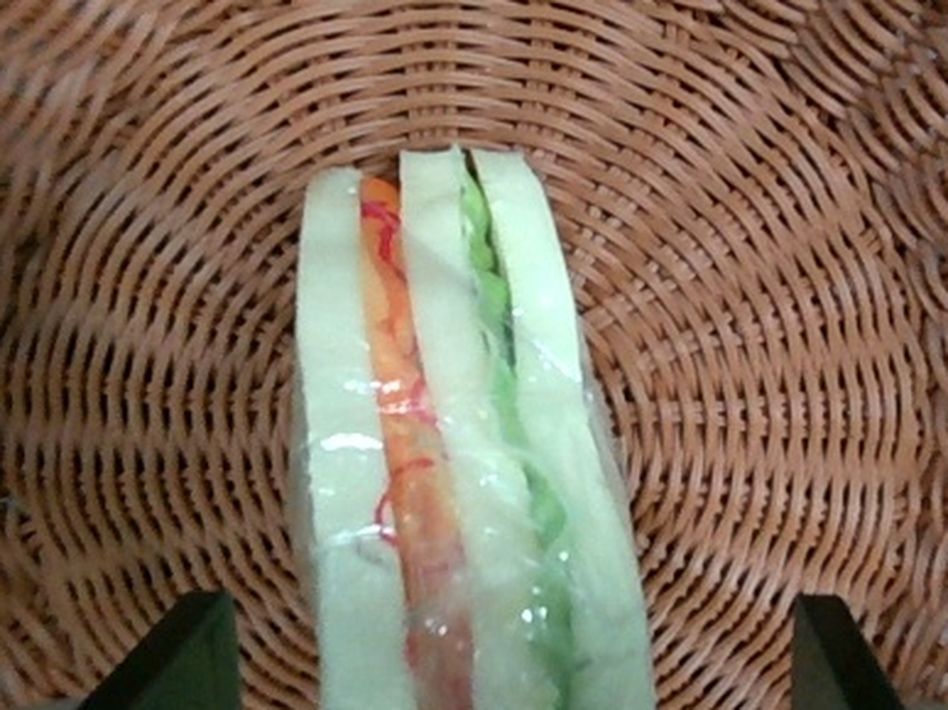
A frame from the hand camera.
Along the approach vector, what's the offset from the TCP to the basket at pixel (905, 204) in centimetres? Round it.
6 centimeters
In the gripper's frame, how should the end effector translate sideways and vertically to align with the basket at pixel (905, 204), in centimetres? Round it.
8 centimeters right; 7 centimeters up
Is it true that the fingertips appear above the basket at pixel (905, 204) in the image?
no
